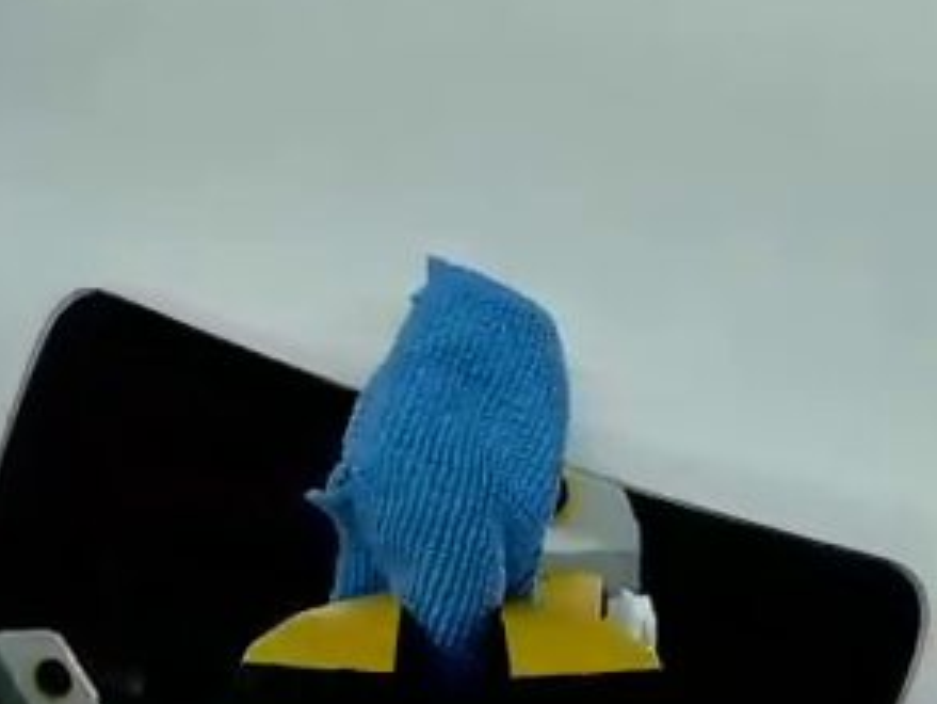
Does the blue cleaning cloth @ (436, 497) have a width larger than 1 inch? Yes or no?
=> yes
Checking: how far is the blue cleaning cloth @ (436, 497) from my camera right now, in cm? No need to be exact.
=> 10
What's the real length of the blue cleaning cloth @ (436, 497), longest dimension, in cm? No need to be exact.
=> 5
